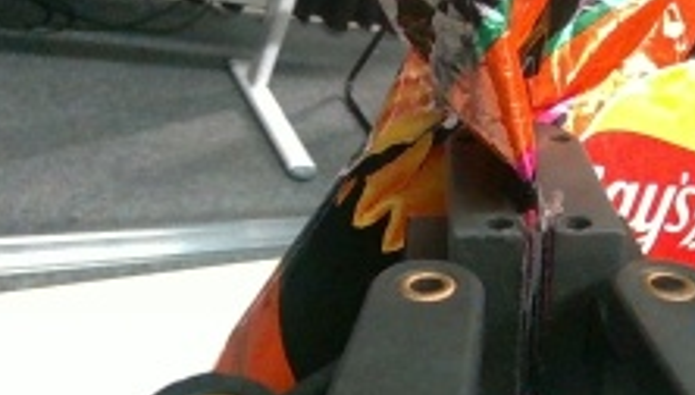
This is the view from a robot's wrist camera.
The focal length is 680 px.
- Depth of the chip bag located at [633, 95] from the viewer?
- 11.5 cm
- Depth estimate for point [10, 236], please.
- 124.0 cm
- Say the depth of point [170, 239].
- 135.0 cm
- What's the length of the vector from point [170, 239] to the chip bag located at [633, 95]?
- 129.5 cm
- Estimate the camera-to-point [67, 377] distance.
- 28.3 cm
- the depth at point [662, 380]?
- 6.0 cm
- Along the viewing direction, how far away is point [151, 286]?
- 28.1 cm
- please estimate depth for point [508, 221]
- 8.3 cm
